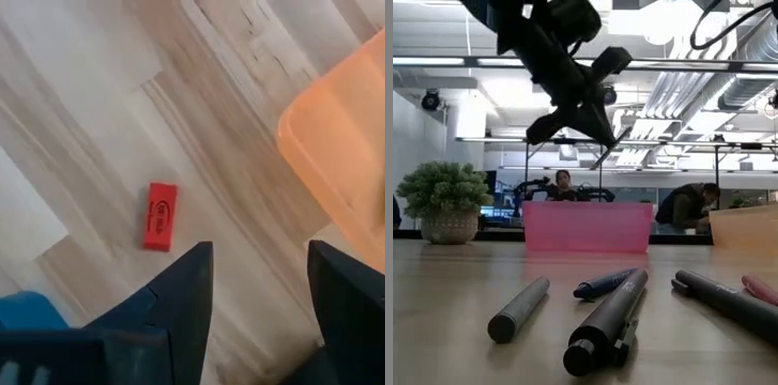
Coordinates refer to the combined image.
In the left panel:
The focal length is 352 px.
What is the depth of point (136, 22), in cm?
25.7
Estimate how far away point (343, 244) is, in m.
0.278
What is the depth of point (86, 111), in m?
0.254
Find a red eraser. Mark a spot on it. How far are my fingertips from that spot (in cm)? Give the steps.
Where the fingertips would meet: pixel (265, 255), depth ≈ 10.9 cm
Red eraser: pixel (161, 218), depth ≈ 25.4 cm
Ahead = object depth − fingertip depth = 25.4 − 10.9 = 14.5 cm
Right of the fingertips ≈ -6.1 cm
Down from the fingertips ≈ -0.3 cm
Distance = √(ahead² + right² + down²) = √(14.5² + (-6.1)² + (-0.3)²) = 15.7 cm
